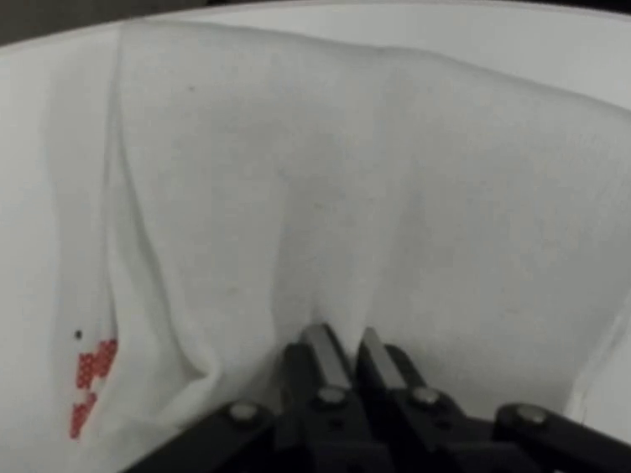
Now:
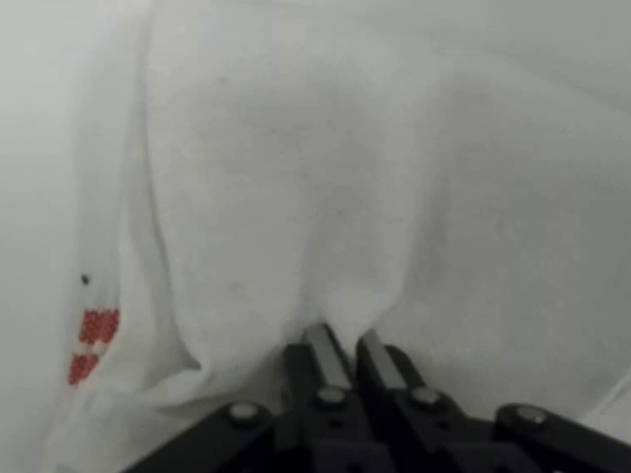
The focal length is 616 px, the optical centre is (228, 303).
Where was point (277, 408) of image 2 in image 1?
moved
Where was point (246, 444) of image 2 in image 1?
on the gripper
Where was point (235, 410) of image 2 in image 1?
on the gripper
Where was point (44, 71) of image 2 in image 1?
out of view
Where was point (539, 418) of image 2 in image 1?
on the gripper
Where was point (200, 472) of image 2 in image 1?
on the gripper
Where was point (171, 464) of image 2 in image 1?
on the gripper
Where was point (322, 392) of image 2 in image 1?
on the gripper
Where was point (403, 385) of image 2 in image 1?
on the gripper
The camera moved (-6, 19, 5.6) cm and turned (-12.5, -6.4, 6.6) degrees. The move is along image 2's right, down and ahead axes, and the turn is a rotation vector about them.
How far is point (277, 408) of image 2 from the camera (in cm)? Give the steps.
Match in image 1: it moved, so can't triangulate
Estimated depth: about 16.9 cm
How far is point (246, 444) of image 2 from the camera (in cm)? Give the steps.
Match in image 1: it moves with the camera, so can't triangulate
Estimated depth: about 11.2 cm
